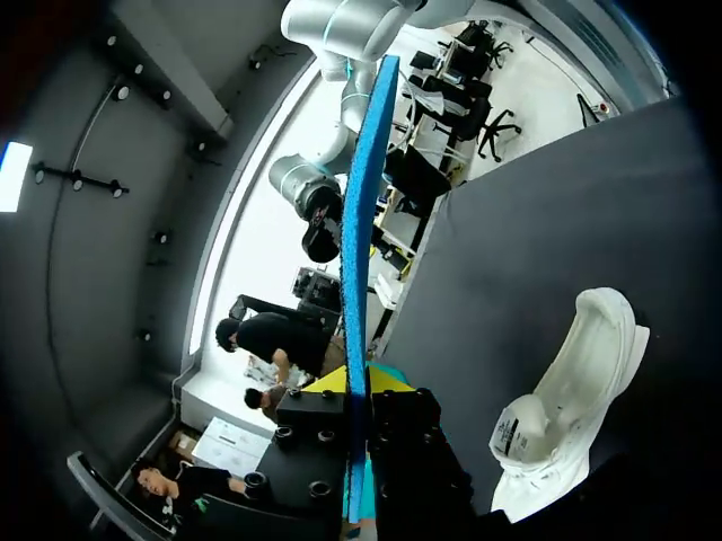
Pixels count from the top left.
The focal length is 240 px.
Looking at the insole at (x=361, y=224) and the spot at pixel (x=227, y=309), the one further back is the spot at pixel (x=227, y=309).
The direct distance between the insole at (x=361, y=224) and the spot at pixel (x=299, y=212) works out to 0.36 m.
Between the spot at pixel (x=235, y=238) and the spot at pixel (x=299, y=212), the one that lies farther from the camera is the spot at pixel (x=235, y=238).
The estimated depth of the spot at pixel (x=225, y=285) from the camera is 2.97 m.
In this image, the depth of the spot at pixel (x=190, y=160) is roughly 2.25 m.
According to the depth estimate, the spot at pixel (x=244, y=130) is 2.50 m from the camera.
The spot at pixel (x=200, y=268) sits 2.54 m from the camera.
